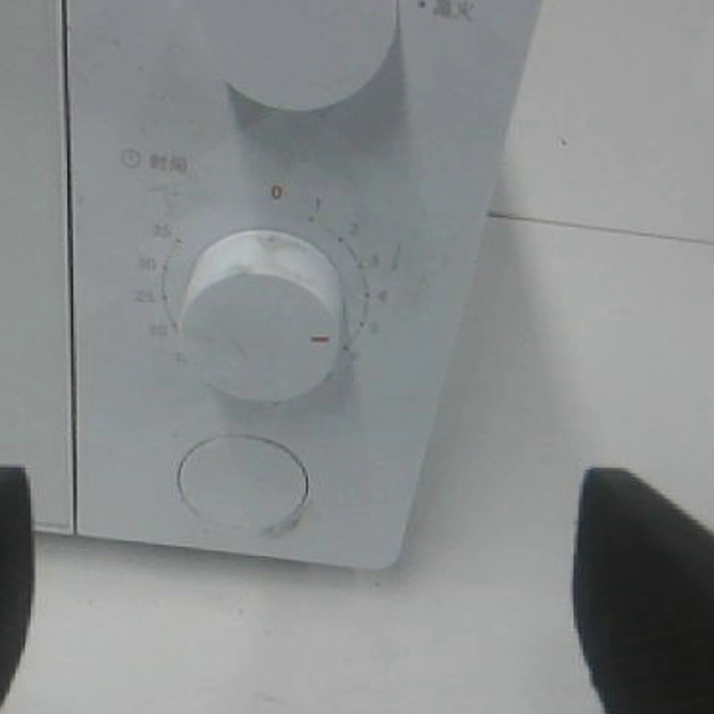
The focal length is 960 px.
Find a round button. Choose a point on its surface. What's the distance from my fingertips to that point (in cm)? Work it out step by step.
Where the fingertips would meet: pixel (310, 532), depth ≈ 12.0 cm
Round button: pixel (243, 484), depth ≈ 26.2 cm
Ahead = object depth - fingertip depth = 26.2 - 12.0 = 14.2 cm
Right of the fingertips ≈ -1.8 cm
Down from the fingertips ≈ 2.4 cm
Distance = √(ahead² + right² + down²) = √(14.2² + (-1.8)² + 2.4²) = 14.5 cm
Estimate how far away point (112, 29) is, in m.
0.195
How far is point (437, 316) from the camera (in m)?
0.229
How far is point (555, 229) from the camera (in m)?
0.502
